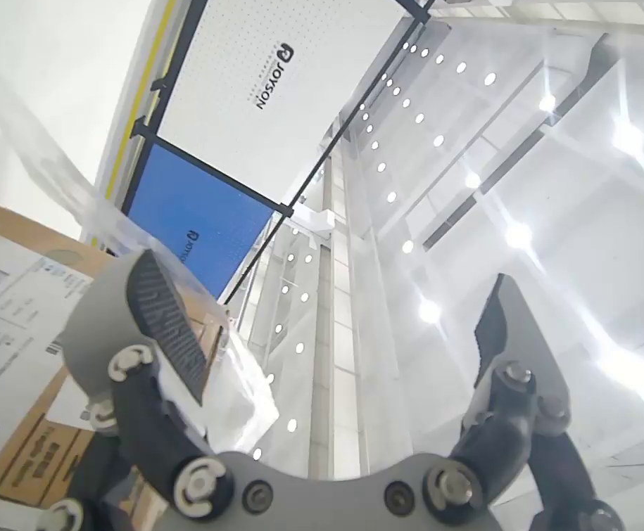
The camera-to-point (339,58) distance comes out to 1.9 meters.
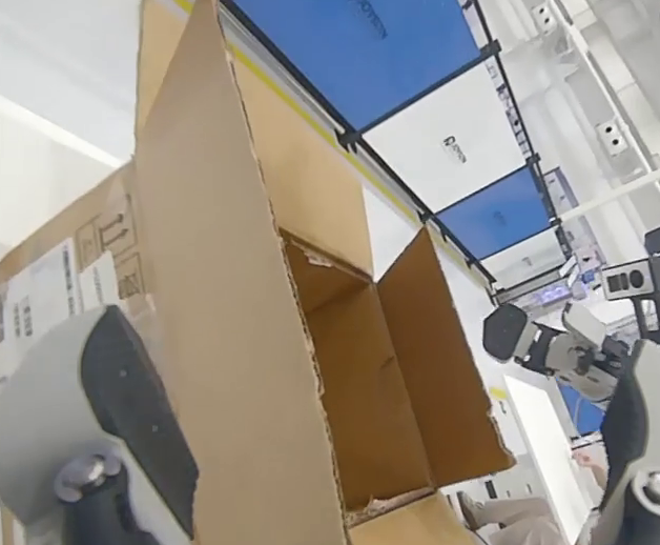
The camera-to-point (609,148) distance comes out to 7.4 meters.
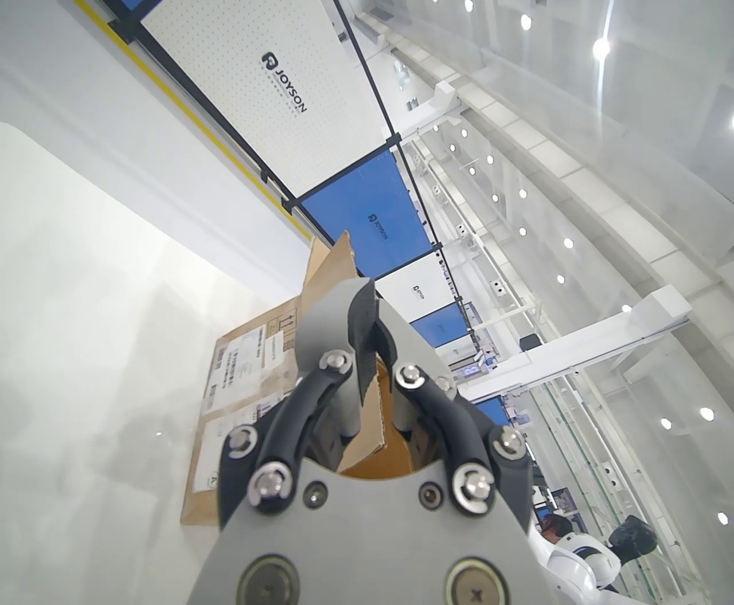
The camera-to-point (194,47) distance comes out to 1.5 meters.
